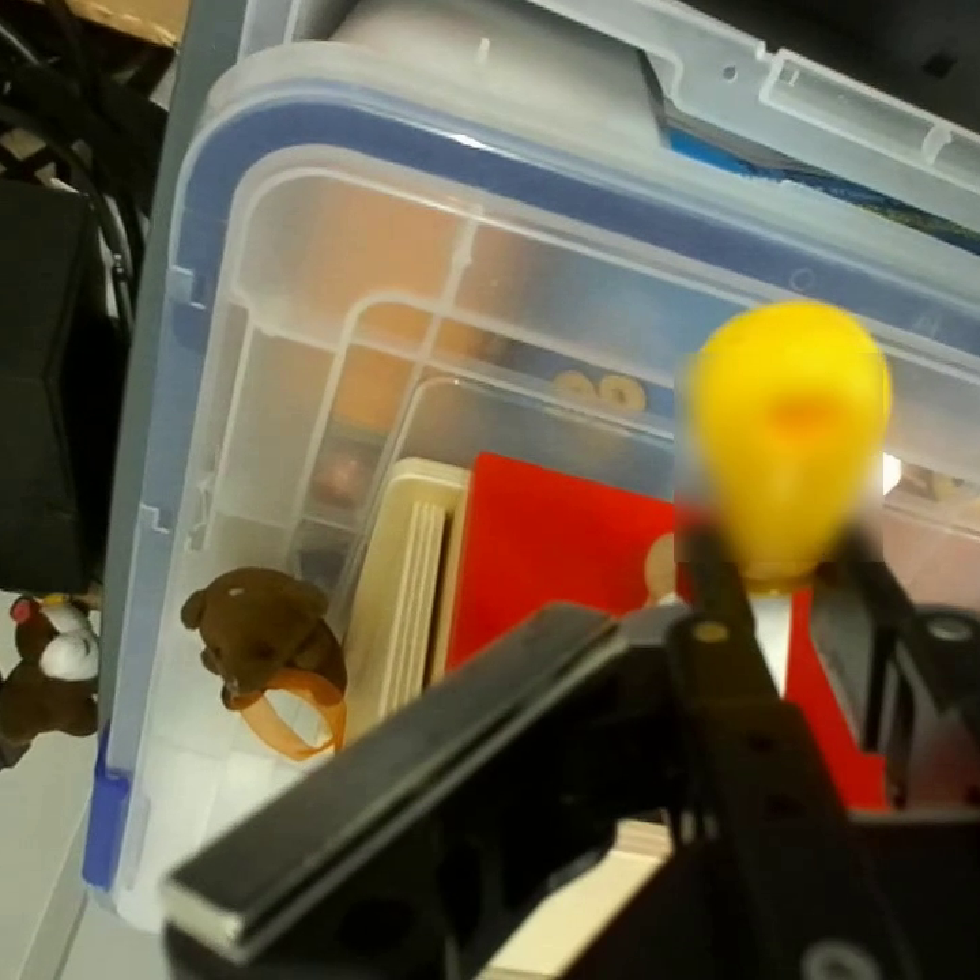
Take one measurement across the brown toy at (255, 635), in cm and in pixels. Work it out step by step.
Physical size: about 3.6 cm
Edges: (204, 645), (326, 623)
Size in the image = sqrt((326 - 204)^2 + (645 - 623)^2) = 124 px
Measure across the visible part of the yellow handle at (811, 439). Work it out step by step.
Physical size: about 3.0 cm
Edges: (704, 466), (888, 420)
Size in the image = sqrt((888 - 704)^2 + (466 - 420)^2) = 190 px
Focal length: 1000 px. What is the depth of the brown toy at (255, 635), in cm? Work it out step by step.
Depth = focal length * physical size / size in the image = 1000 * 3.6 / 124 = 29.0 cm
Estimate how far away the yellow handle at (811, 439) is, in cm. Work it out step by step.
Depth = focal length * physical size / size in the image = 1000 * 3.0 / 190 = 15.8 cm
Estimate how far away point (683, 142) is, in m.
0.292
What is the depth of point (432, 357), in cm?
26.4
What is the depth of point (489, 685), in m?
0.113
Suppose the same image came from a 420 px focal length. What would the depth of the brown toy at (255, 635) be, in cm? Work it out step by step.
Depth = focal length * physical size / size in the image = 420 * 3.6 / 124 = 12.2 cm
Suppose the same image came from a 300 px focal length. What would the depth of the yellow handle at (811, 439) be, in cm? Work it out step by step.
Depth = focal length * physical size / size in the image = 300 * 3.0 / 190 = 4.7 cm
